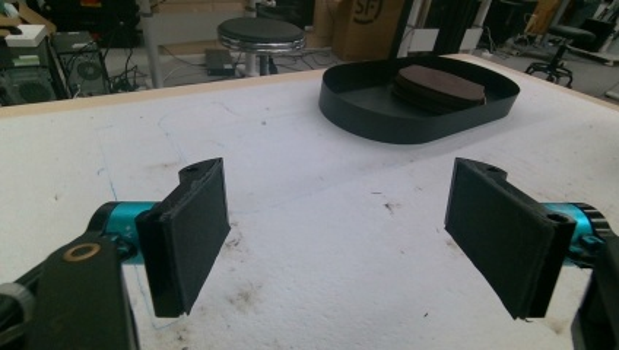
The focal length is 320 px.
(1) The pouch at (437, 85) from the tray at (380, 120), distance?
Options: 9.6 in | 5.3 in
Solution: 5.3 in
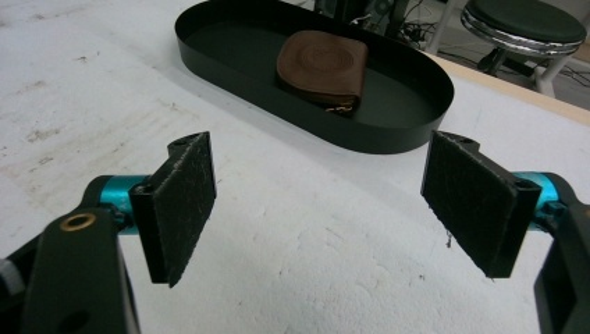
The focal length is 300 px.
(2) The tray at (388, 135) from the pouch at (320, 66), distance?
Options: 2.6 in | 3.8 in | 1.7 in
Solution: 3.8 in
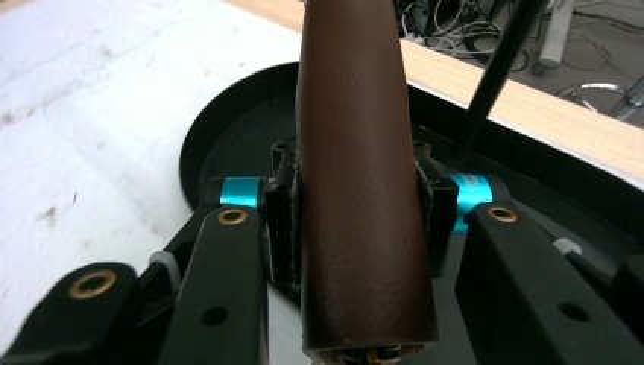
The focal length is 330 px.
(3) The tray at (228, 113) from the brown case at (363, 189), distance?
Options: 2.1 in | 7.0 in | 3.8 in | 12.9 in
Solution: 7.0 in
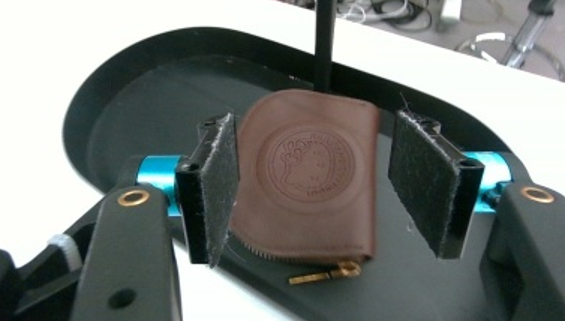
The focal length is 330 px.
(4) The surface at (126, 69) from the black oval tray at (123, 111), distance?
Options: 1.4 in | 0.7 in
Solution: 1.4 in
